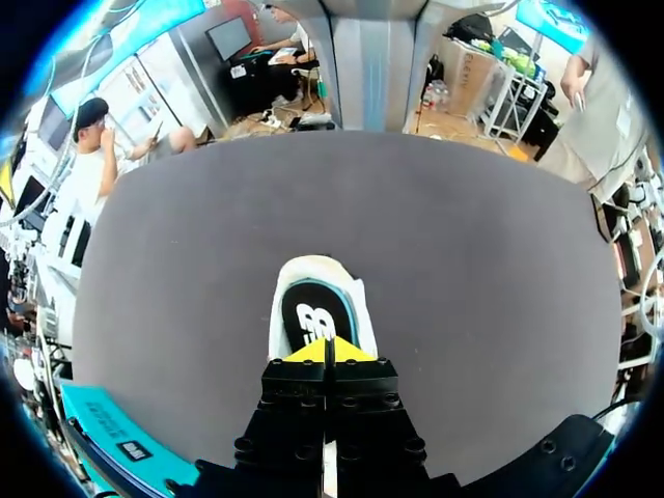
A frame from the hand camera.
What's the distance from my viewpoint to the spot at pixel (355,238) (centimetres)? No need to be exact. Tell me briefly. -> In this image, the depth of the spot at pixel (355,238) is roughly 29 centimetres.
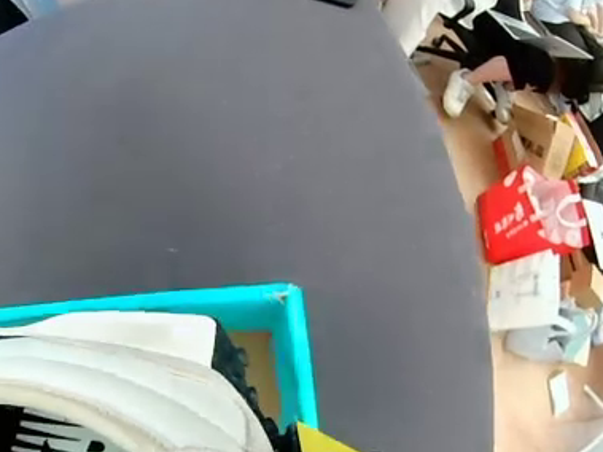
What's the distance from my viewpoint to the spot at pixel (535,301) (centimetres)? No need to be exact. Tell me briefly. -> In this image, the depth of the spot at pixel (535,301) is roughly 91 centimetres.
